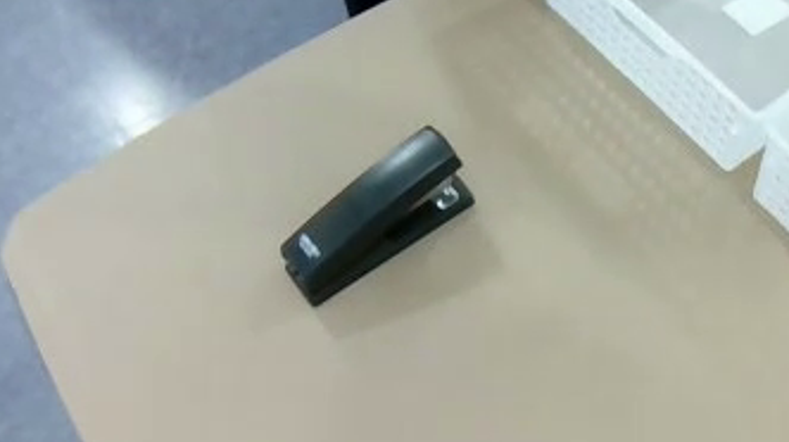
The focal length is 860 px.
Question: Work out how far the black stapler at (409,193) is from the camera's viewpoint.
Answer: About 47.8cm from the camera.

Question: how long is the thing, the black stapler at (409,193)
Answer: 11.4cm or so.

